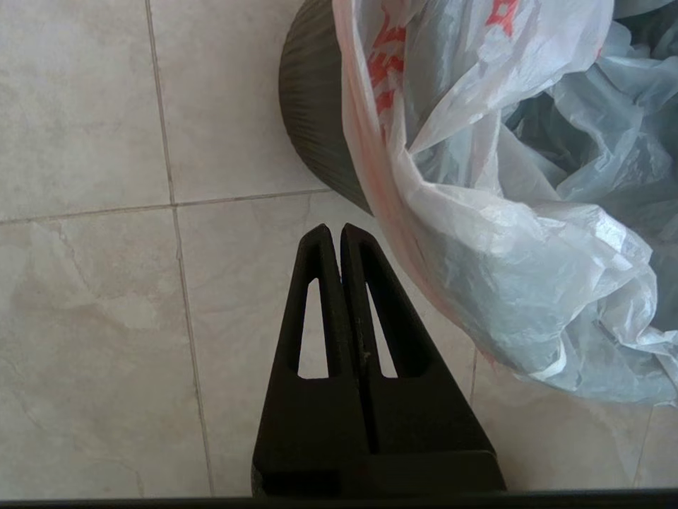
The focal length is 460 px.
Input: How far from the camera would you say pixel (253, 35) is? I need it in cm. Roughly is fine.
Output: Pixel (253, 35) sits about 35 cm away.
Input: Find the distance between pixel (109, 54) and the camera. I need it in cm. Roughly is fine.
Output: 32 cm, roughly.
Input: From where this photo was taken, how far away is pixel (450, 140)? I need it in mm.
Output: That's 131 mm.
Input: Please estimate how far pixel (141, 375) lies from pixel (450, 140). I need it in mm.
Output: Straight line: 376 mm.
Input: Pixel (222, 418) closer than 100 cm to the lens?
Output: yes
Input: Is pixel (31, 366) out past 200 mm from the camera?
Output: yes
